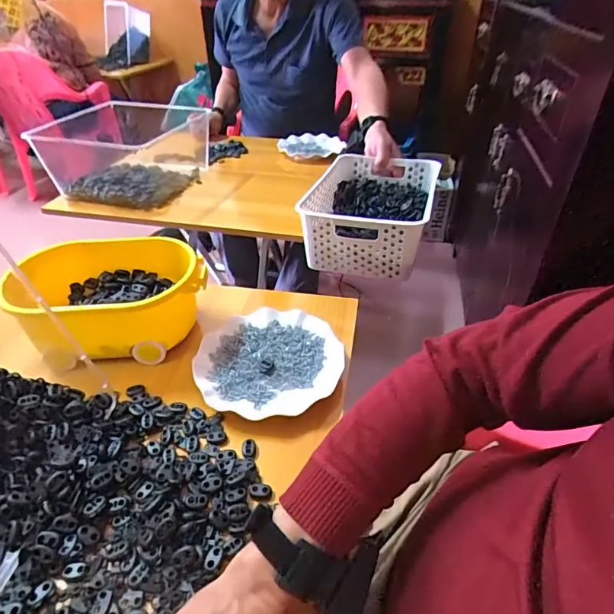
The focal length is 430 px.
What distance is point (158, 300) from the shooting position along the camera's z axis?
20.24 inches

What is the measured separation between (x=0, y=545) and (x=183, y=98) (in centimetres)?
178.5

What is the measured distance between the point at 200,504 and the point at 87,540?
0.330ft

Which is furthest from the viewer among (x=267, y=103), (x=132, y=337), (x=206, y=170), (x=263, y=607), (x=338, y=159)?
(x=267, y=103)

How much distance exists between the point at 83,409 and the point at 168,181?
714 millimetres

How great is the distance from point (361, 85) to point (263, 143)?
0.362m

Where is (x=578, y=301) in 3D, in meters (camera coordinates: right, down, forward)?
(0.196, -0.004, 0.309)

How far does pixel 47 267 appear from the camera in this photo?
1.993ft

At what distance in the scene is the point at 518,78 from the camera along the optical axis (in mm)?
964

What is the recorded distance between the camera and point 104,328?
51.2 cm

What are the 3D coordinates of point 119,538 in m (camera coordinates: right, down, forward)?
(-0.169, 0.209, 0.384)

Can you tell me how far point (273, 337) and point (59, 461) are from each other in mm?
278

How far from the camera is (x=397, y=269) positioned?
0.679 metres

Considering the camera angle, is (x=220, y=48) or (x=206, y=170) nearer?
(x=206, y=170)

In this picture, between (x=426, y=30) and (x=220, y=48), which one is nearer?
(x=220, y=48)

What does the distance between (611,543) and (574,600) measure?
0.127ft

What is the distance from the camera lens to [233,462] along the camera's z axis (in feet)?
1.442

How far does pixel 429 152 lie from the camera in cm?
192.7

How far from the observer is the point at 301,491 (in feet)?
1.102

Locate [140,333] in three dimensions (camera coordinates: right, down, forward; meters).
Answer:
(-0.205, 0.032, 0.527)

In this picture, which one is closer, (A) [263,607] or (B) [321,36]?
(A) [263,607]

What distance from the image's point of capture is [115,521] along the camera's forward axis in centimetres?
39.5

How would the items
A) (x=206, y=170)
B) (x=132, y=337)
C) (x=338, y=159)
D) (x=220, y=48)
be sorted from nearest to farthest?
(x=132, y=337) → (x=338, y=159) → (x=206, y=170) → (x=220, y=48)
